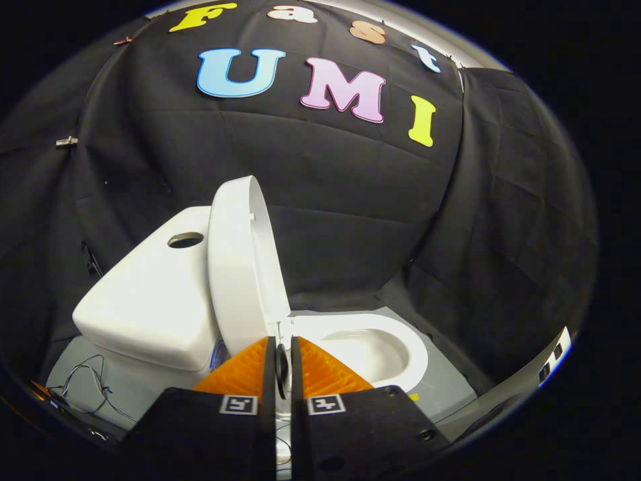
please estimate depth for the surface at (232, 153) 69.7 cm
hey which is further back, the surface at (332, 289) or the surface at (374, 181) the surface at (332, 289)
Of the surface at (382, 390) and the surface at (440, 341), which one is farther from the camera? the surface at (440, 341)
